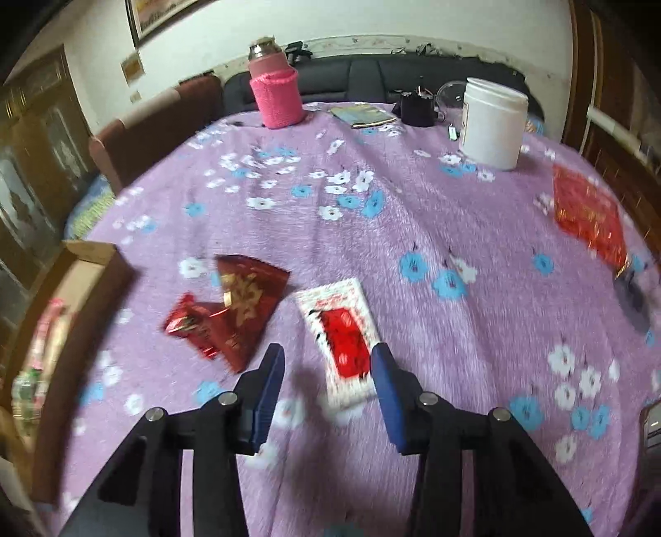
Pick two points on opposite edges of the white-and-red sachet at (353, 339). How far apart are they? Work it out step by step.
Real size ≈ 3.3 cm
Endpoints: (321, 349), (377, 332)
Size in the image = √((377 - 321)² + (349 - 332)²) = 59 px
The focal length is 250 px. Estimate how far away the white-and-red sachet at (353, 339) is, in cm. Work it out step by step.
Depth = focal length × real size / size in the image = 250 × 3.3 / 59 = 14.0 cm
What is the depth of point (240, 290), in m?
0.143
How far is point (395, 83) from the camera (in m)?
0.925
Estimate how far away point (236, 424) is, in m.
0.070
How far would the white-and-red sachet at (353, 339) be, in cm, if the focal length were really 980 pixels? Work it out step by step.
Depth = focal length × real size / size in the image = 980 × 3.3 / 59 = 54.8 cm
